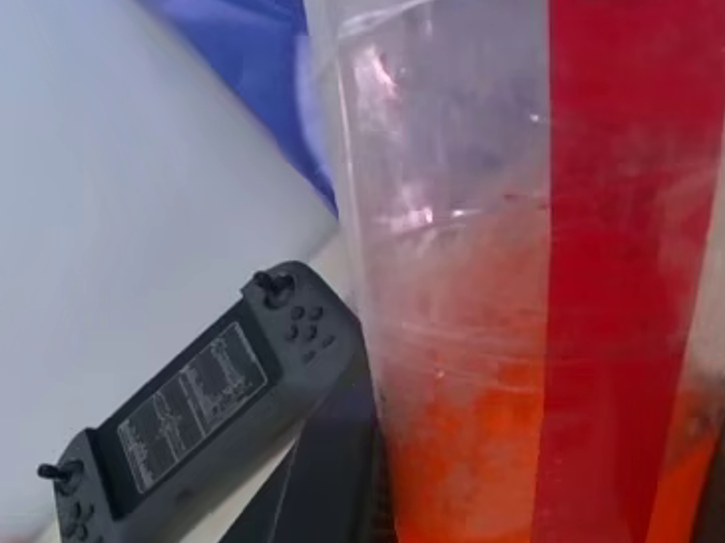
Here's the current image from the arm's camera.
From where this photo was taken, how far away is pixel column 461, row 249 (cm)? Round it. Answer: 6 centimeters.
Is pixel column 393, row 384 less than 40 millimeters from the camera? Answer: No.
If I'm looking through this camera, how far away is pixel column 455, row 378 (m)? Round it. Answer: 0.07 meters.
